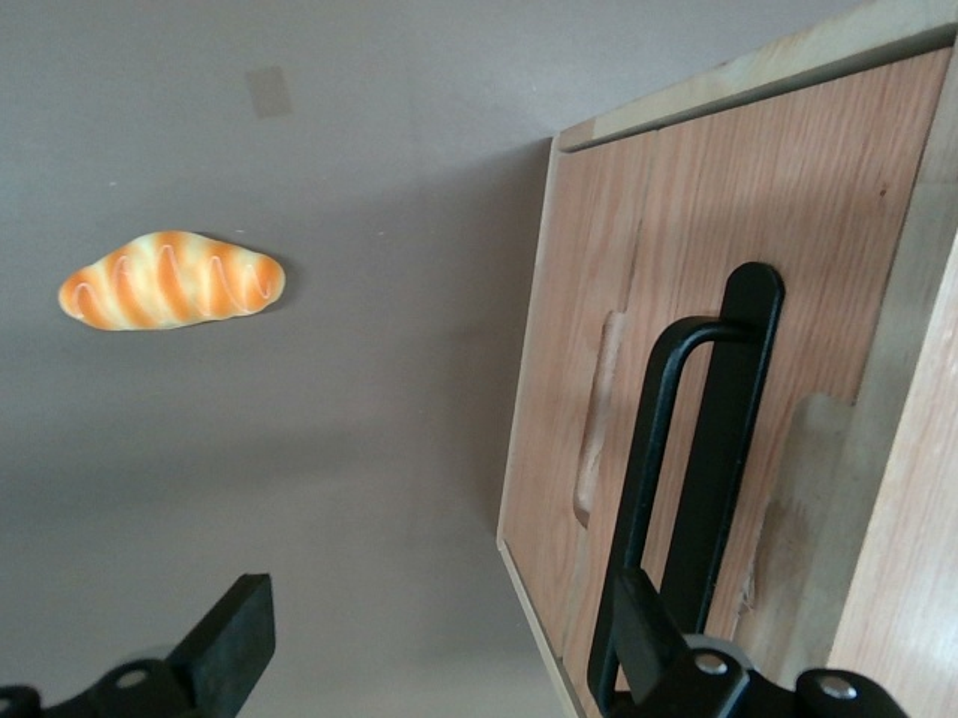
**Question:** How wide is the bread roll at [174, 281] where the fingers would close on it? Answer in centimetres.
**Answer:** The bread roll at [174, 281]: about 6.1 centimetres.

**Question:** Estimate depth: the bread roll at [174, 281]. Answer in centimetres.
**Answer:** The depth is 36.7 centimetres.

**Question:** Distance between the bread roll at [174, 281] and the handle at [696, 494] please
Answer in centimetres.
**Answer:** Close to 33.0 centimetres.

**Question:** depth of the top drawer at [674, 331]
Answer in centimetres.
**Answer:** The camera is 19.9 centimetres from the top drawer at [674, 331].

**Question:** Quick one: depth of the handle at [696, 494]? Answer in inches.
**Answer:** 8.7 inches from the camera.

